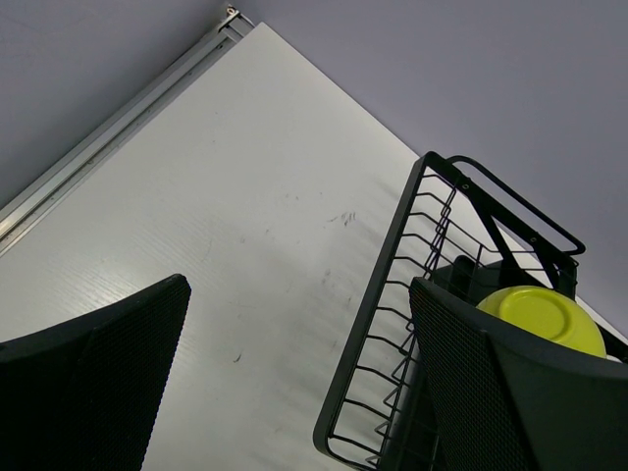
distance from camera to point (328, 362) in cm? Leave out the unit.
Answer: 41.8
So how far away from us is point (549, 307) in this picture in cm? Leave out the unit.
Answer: 30.7
Which is further into the scene, point (455, 204) or point (126, 287)?
Answer: point (455, 204)
What's the distance from my viewpoint to point (583, 212) in cm? Leave out the unit.
Answer: 51.6
Now find how far point (583, 212) is from point (328, 362). (Unit: cm) Leave out the unit.
Answer: 40.2
